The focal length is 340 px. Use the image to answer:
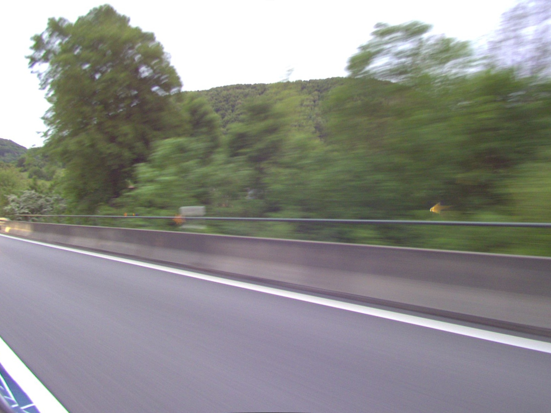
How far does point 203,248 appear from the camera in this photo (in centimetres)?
822

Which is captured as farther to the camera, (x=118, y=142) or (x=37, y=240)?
(x=118, y=142)

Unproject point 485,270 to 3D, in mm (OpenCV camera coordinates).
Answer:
(2662, 789, 4381)

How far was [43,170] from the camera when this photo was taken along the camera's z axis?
21.9 metres

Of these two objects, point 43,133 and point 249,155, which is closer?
point 249,155

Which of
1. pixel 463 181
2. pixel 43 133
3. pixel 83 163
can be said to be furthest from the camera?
pixel 43 133

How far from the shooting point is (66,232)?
14.7 m

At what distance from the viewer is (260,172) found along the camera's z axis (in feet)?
69.0

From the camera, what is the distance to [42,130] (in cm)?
2876

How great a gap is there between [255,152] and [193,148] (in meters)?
5.32

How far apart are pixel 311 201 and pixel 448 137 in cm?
854

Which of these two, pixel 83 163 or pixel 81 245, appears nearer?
pixel 81 245

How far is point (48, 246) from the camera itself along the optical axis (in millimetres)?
14056

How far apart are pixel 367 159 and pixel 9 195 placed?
44.8 metres

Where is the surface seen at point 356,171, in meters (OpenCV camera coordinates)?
(3.79, -1.60, 16.00)

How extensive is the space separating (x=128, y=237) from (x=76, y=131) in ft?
62.9

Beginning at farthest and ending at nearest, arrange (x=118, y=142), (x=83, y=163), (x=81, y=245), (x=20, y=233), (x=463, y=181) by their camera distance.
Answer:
(x=118, y=142)
(x=83, y=163)
(x=20, y=233)
(x=463, y=181)
(x=81, y=245)

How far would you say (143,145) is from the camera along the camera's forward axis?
27466 mm

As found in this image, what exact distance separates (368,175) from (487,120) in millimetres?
9656

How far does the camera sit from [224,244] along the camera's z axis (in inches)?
303

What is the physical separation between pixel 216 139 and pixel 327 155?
51.0 ft

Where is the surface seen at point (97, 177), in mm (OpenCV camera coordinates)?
(-14058, -2205, 26939)

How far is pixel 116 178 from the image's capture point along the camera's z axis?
27.4m
